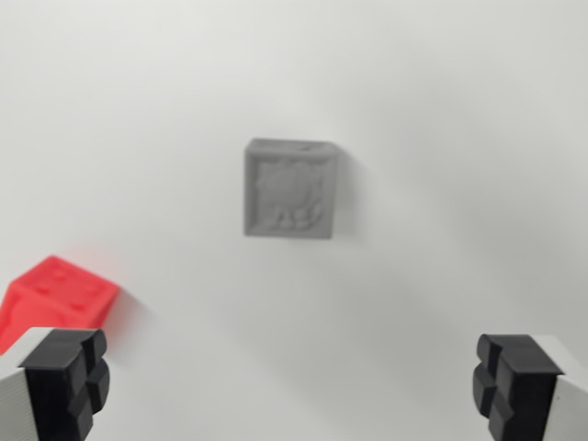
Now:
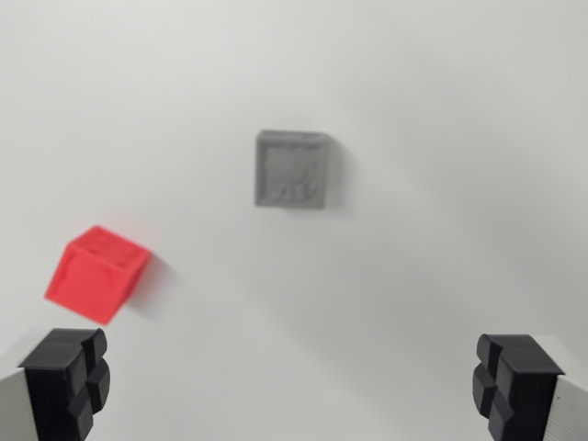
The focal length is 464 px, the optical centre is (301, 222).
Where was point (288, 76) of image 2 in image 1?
[285, 73]
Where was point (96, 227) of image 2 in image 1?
[52, 258]
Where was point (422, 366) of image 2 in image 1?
[446, 419]
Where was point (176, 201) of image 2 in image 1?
[150, 226]
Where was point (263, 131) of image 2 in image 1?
[254, 141]
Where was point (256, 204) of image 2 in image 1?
[247, 233]
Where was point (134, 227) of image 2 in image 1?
[98, 257]
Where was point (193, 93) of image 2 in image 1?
[168, 94]
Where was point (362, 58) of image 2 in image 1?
[377, 50]
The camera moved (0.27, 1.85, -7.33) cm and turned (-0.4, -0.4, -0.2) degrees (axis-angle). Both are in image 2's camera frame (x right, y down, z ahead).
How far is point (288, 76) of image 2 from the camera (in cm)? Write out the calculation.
Match in image 1: (285, 73)
Lens distortion: small
Without the rotation = (285, 73) rotated by (0.4, 0.4, 0.2) degrees = (289, 69)
Parallax in y = 69 - 76 = -7 px, too small to triangulate
Depth: about 38.2 cm
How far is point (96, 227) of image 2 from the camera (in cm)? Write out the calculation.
Match in image 1: (52, 258)
Lens distortion: small
Without the rotation = (52, 258) rotated by (0.4, 0.4, 0.2) degrees = (56, 254)
Parallax in x = 56 - 96 = -40 px
Pixels from centre = 56 - 301 = -245 px
Depth = (focal length * move right - pixels from centre * move ahead) / parallax = (464 * 0.27 - (-245) * (-7.33)) / (-40) = (125.28 - 1795.85) / (-40) = -1670.57 / (-40) = 41.8 cm
